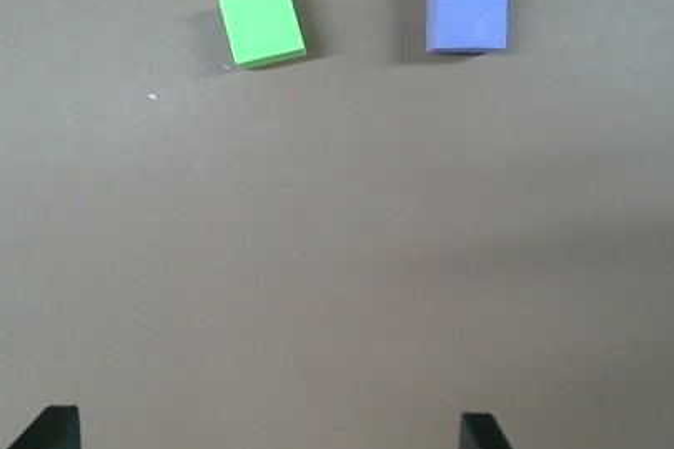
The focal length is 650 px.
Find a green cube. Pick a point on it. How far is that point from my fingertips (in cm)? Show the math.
Where the fingertips would meet: pixel (270, 445), depth ≈ 16.4 cm
Green cube: pixel (262, 24), depth ≈ 54.4 cm
Forward = object depth - fingertip depth = 54.4 - 16.4 = 38.0 cm
Right of the fingertips ≈ -3.1 cm
Down from the fingertips ≈ -21.2 cm
Straight-line distance = √(forward² + right² + down²) = √(38.0² + (-3.1)² + (-21.2)²) = 43.6 cm
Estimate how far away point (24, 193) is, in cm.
63.1
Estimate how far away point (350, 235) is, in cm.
62.9
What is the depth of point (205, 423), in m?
0.659
